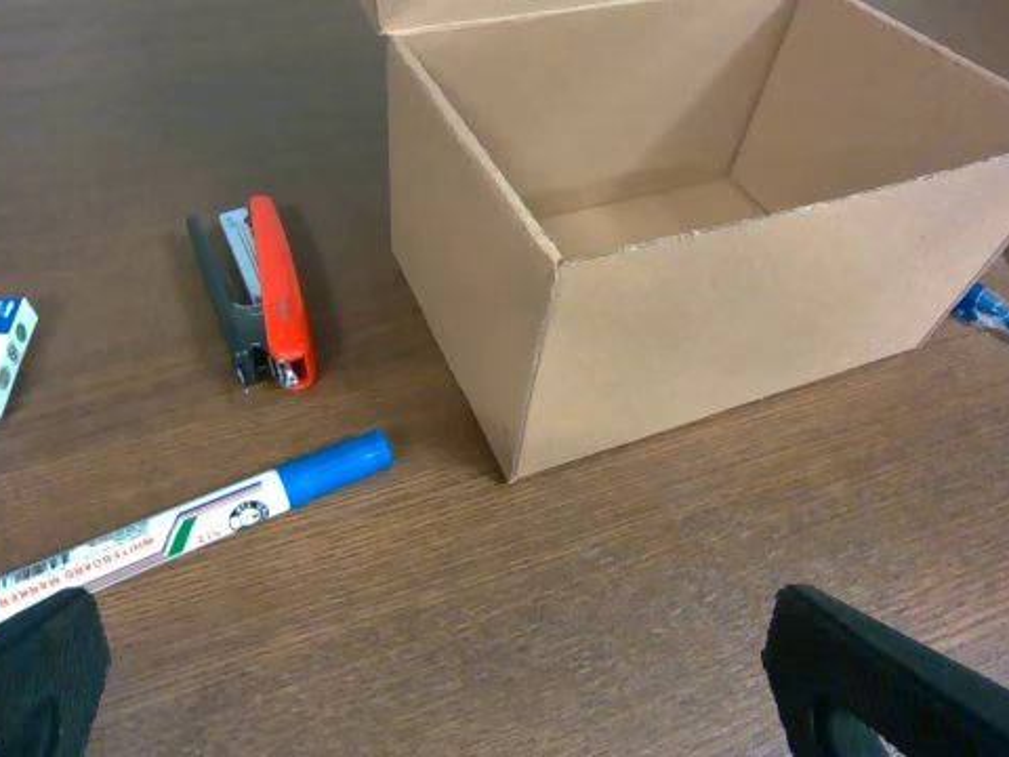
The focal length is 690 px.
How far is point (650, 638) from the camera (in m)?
0.21
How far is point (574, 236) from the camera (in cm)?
32.6
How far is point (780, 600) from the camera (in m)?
0.10
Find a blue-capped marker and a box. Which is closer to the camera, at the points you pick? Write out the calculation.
Blue-capped marker: at (152, 543), depth ≈ 21.1 cm
Box: at (717, 181), depth ≈ 35.8 cm
Comparison: 21.1 < 35.8
Closer: blue-capped marker
